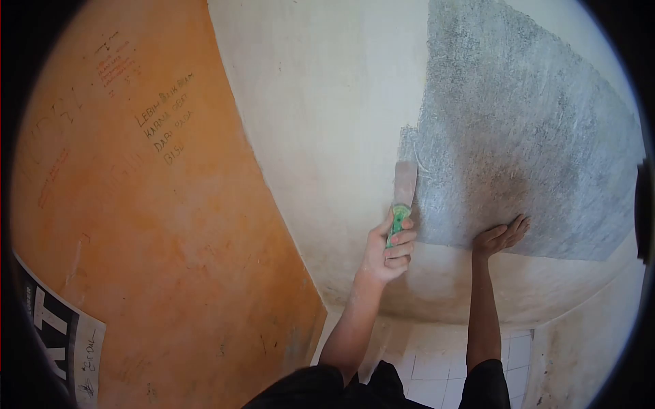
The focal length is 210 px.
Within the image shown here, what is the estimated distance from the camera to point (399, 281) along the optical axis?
30.28 inches

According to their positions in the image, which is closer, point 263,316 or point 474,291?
point 474,291

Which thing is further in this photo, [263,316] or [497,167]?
[263,316]

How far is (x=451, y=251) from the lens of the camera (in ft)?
1.70

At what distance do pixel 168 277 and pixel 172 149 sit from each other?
198 millimetres

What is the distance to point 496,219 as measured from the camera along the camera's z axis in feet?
1.22

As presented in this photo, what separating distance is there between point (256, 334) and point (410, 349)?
4.102 ft

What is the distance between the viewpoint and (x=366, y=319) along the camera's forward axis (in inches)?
13.69

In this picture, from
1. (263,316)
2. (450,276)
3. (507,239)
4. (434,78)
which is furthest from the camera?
(450,276)

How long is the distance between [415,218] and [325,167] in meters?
0.23

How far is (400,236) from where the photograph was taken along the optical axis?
33.1 centimetres

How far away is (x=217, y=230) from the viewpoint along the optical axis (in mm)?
359

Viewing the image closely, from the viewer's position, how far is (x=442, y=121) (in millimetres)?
268

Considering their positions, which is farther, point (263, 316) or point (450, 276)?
point (450, 276)

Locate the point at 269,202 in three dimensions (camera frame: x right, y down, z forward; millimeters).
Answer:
(-162, -23, 534)

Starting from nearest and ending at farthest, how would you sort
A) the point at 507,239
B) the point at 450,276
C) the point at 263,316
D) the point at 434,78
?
the point at 434,78
the point at 507,239
the point at 263,316
the point at 450,276

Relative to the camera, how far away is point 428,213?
1.409 ft

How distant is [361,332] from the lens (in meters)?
0.35

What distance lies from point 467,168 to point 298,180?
352 mm

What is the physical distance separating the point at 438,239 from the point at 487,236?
0.13 metres

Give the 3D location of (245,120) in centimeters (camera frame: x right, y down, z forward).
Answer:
(-17.1, -18.1, 36.6)

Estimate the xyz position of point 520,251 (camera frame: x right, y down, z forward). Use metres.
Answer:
(0.543, 0.116, 0.407)

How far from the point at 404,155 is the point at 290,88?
22.5 centimetres
